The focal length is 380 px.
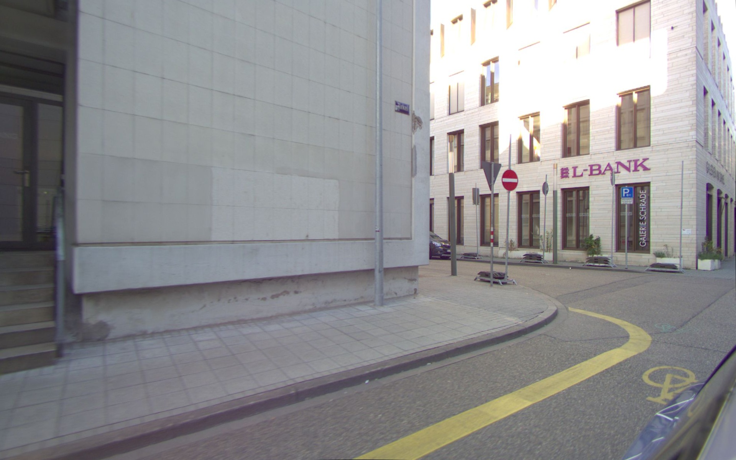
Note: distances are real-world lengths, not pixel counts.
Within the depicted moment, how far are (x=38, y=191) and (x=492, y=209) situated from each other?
20988 millimetres

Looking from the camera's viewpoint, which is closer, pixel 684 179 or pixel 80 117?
pixel 80 117

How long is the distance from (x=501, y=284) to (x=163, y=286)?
8.07 meters

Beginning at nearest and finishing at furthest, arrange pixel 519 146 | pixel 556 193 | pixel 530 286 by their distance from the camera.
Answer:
pixel 530 286
pixel 556 193
pixel 519 146

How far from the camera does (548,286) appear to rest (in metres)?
10.2

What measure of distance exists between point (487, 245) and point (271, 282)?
18.8 metres

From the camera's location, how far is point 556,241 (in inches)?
691

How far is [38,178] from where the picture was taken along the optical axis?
18.7 ft

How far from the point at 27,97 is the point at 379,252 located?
581cm

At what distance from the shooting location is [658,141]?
16.2 meters

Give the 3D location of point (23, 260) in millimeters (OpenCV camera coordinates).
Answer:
(-4247, 424, 4757)

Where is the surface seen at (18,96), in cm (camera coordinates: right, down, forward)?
(-502, -181, 554)

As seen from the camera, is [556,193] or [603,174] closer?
[603,174]

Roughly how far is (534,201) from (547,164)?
2967 mm

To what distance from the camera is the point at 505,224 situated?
21596 mm

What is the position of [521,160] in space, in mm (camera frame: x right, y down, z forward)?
(8983, -3584, 21608)

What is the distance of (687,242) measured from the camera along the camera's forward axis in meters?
15.4

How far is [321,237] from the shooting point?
6320 millimetres

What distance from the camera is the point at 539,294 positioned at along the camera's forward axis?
28.6 ft

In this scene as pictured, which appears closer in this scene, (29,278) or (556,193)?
(29,278)

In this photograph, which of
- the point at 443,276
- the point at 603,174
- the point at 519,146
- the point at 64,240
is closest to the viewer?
the point at 64,240

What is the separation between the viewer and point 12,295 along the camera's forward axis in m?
4.23

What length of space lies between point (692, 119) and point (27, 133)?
20.8 m
